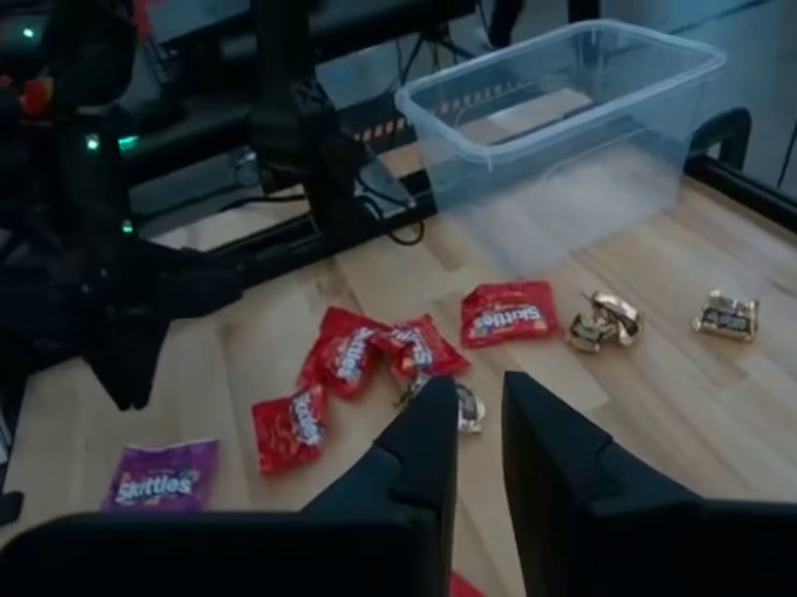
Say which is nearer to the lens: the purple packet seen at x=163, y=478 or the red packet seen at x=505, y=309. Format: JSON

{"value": "purple packet"}

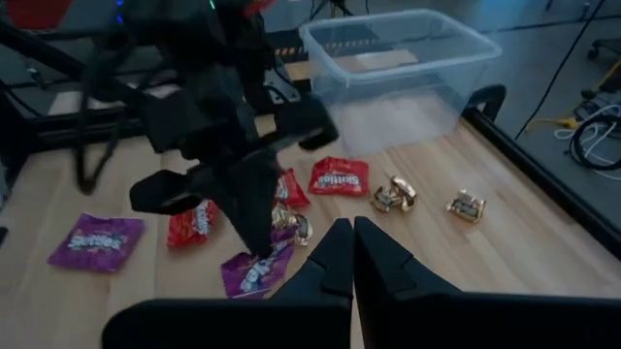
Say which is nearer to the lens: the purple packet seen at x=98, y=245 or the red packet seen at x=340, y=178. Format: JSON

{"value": "purple packet"}

